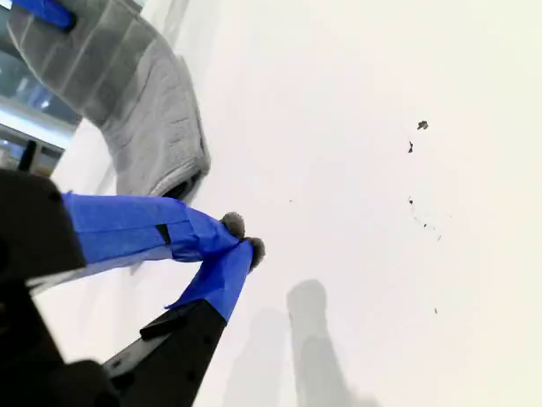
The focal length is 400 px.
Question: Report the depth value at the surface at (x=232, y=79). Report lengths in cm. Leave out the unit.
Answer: 26.3

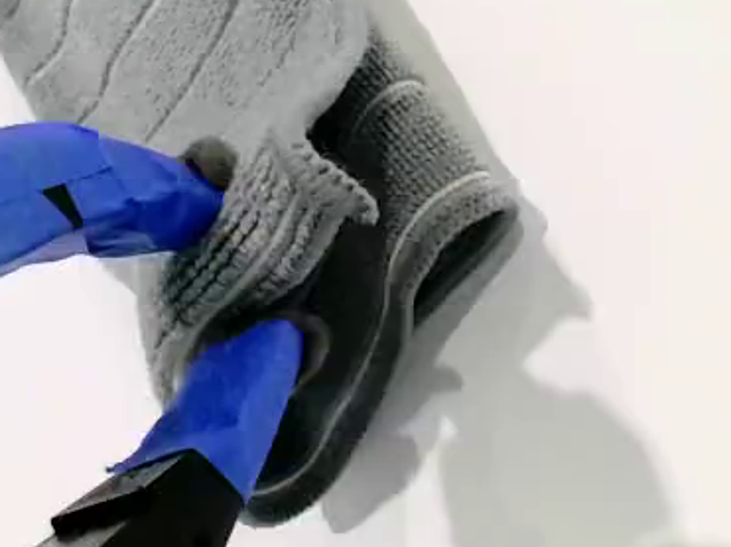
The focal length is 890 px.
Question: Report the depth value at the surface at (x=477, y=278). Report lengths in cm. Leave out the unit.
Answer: 17.5

